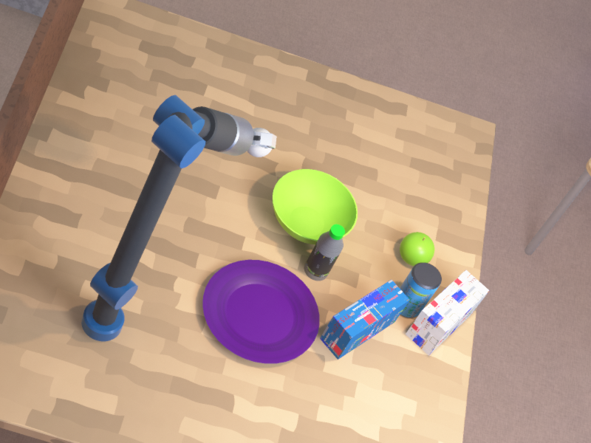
The box at (364,319) sits 8 ft from the camera.
Along the camera's viewing axis, the plate at (261,311) is 8 ft out.
The can sits 9 ft from the camera.
